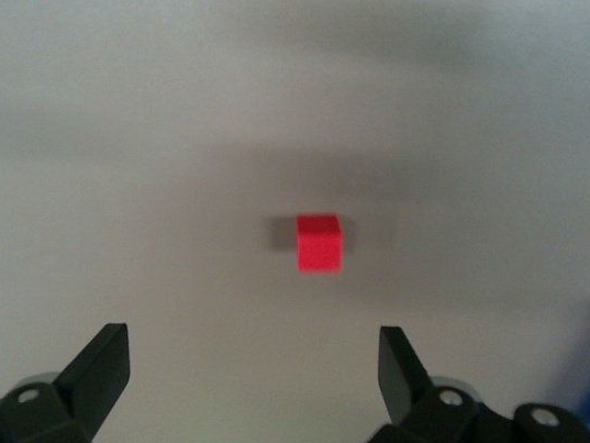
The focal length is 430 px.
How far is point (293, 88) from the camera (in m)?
0.313
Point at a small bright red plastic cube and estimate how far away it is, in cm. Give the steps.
Location: (320, 241)
Opposite edges: (319, 214), (319, 270)
Size in the image = 270 - 214 = 56 px
Physical size ≈ 4.6 cm
Depth = focal length · physical size / size in the image = 430 · 4.6 / 56 = 35.3 cm
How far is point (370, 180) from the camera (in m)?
0.345
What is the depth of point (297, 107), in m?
0.320
